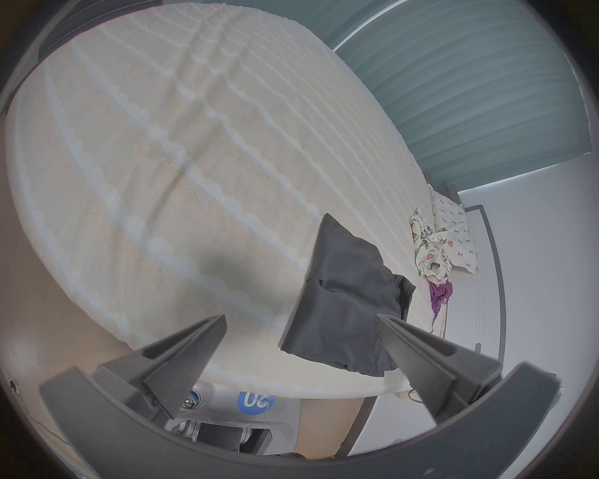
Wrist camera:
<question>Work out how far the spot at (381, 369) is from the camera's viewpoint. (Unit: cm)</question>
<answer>The camera is 24.1 cm from the spot at (381, 369).</answer>
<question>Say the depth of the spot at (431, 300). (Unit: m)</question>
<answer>It's about 0.621 m away.</answer>
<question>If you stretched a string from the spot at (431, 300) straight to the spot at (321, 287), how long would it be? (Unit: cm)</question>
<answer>Close to 79.0 cm.</answer>
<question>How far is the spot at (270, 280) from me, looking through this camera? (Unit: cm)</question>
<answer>I'd say 17.2 cm.</answer>
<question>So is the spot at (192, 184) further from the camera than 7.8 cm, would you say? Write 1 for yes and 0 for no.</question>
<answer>1</answer>
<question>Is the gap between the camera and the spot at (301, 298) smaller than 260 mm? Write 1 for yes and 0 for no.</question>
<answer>1</answer>
